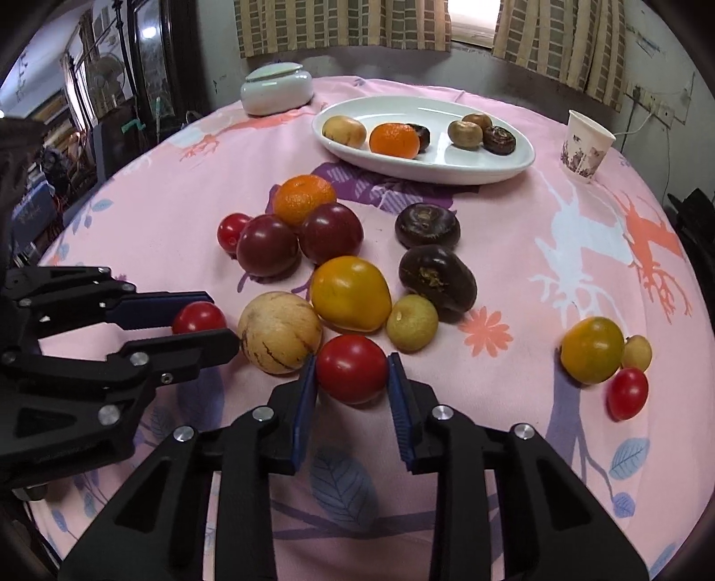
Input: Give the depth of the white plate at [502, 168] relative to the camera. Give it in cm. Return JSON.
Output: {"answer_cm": 18.7}
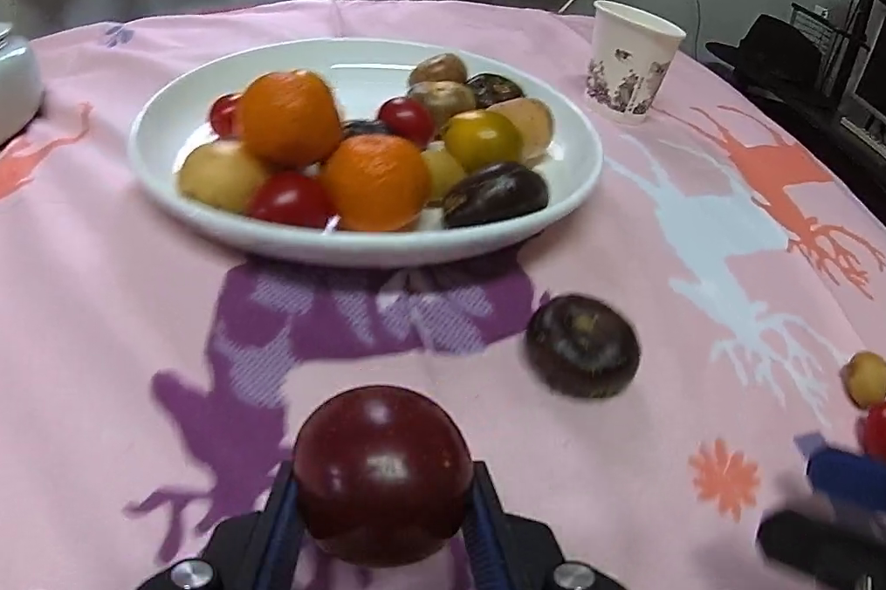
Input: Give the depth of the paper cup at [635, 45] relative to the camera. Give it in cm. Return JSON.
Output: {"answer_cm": 30.4}
